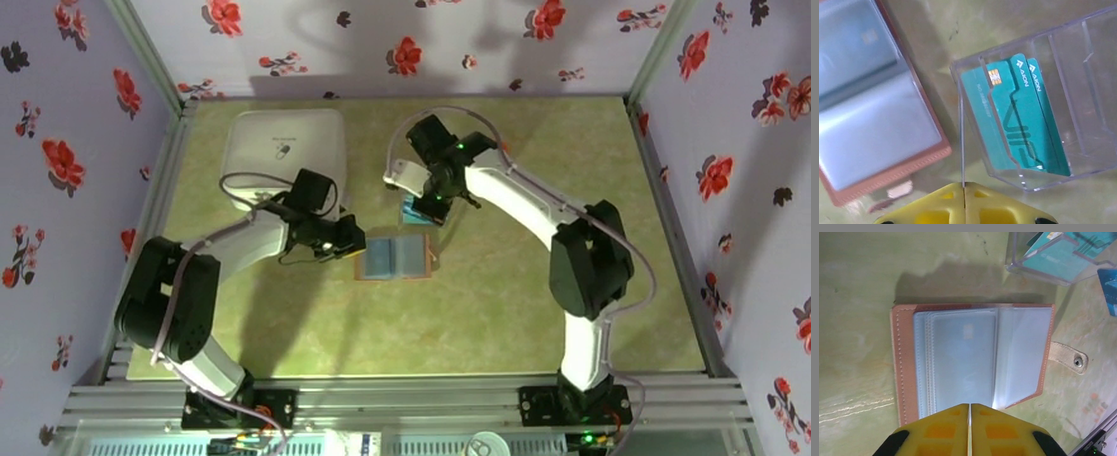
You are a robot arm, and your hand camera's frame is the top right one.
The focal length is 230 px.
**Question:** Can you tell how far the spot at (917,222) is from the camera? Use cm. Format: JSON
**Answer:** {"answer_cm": 7.0}

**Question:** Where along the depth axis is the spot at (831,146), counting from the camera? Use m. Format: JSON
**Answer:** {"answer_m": 0.175}

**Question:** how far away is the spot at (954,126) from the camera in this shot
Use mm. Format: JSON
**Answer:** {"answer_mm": 200}

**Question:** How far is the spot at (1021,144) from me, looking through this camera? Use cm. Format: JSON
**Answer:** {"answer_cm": 17.7}

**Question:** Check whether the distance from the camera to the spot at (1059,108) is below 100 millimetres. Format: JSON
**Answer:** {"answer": false}

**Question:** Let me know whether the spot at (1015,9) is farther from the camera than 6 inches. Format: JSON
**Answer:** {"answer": true}

